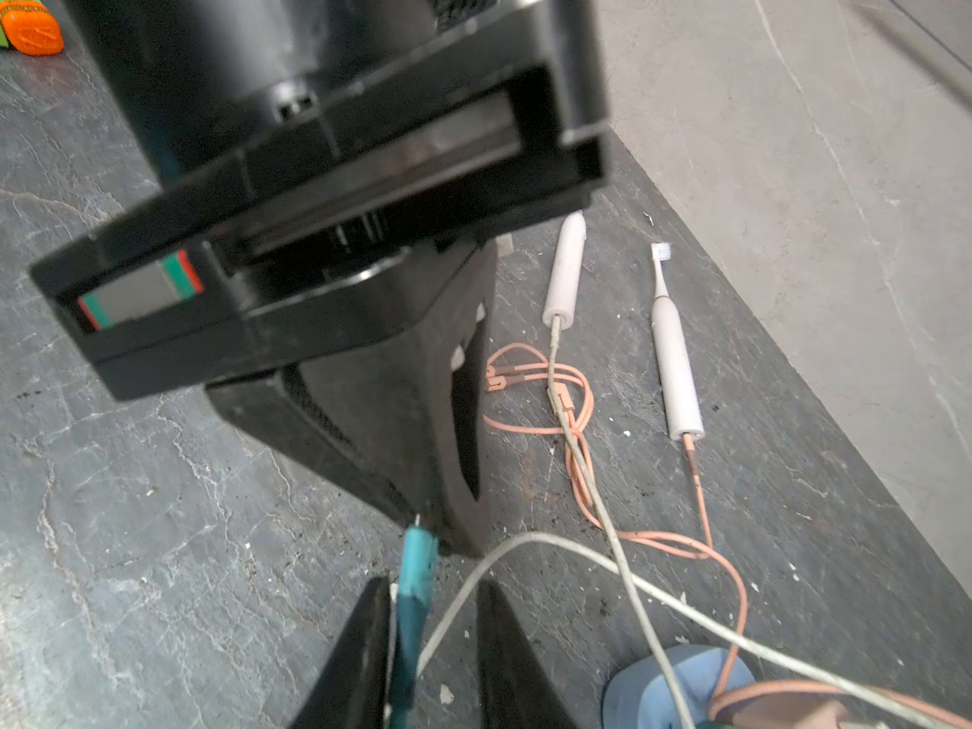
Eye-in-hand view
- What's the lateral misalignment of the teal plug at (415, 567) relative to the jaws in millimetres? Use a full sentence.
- The horizontal offset in the image from the tool tip to the teal plug at (415, 567) is 6 millimeters left.
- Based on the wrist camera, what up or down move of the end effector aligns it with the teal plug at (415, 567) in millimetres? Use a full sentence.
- In the eye-in-hand camera, the up/down gap between the gripper's aim and the teal plug at (415, 567) is 13 millimeters up.
